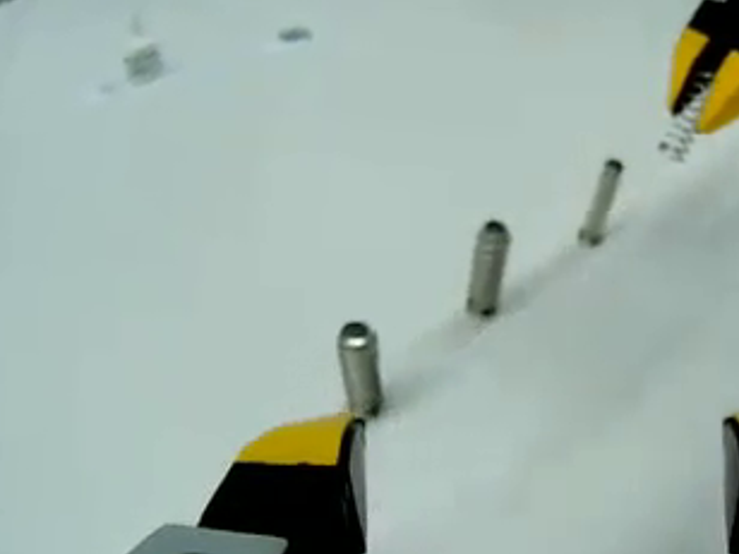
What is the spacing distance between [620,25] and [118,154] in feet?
2.056

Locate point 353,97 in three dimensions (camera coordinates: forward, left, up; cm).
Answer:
(41.4, 1.8, 14.9)

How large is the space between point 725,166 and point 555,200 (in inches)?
7.02

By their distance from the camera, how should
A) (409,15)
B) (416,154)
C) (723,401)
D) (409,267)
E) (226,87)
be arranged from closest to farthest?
(723,401) < (409,267) < (416,154) < (226,87) < (409,15)

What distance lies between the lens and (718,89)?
19.1 cm

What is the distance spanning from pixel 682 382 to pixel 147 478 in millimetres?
266

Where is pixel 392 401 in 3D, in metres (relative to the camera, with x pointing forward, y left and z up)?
(0.233, -0.008, -0.058)

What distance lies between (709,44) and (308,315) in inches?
10.02

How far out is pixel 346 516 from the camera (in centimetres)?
8.7

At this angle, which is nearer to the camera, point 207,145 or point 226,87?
point 207,145

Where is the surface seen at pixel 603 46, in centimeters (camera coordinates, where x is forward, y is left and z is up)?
(50.8, -26.6, 27.1)

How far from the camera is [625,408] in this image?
219 millimetres

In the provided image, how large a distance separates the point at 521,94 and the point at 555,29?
0.197 meters

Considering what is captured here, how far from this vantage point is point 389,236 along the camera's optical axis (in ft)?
1.000

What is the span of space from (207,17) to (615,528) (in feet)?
2.079

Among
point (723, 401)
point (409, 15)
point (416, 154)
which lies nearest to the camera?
point (723, 401)

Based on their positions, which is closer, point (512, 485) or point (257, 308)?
point (512, 485)

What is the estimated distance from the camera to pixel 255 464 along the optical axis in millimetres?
94

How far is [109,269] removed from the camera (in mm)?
290

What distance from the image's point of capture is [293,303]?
274mm

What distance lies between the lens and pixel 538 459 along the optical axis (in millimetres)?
209

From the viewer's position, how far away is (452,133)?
37.8cm

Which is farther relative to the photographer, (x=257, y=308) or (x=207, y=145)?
(x=207, y=145)
